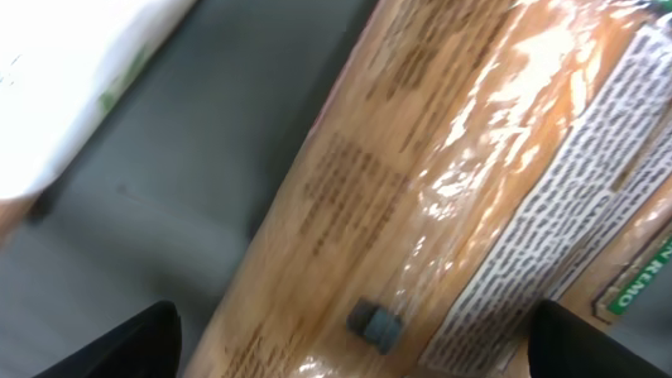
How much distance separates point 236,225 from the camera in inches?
5.00

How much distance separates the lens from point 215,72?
0.12m

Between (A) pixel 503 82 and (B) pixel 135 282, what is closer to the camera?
(A) pixel 503 82

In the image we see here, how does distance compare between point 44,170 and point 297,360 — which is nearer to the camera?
point 297,360

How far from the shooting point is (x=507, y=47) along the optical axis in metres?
0.07

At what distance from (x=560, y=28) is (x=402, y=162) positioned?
3.3 cm

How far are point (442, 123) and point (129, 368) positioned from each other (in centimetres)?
7.1

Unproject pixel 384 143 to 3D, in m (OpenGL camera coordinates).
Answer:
(0.009, 0.008, -0.073)

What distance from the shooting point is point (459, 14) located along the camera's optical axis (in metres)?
0.07

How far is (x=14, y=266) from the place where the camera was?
0.482 feet

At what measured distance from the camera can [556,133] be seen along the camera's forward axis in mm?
67

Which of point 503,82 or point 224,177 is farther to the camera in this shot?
point 224,177

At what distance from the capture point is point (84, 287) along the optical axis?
5.62 inches

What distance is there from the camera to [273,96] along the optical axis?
0.12m

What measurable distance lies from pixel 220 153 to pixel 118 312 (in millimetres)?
68

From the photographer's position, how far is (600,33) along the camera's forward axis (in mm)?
63

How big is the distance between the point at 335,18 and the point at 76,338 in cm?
14.0

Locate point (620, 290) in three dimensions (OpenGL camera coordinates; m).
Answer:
(0.062, -0.022, -0.087)

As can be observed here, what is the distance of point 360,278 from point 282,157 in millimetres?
55

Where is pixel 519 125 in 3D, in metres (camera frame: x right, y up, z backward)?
(0.031, 0.011, -0.067)

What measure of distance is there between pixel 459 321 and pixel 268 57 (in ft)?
0.28
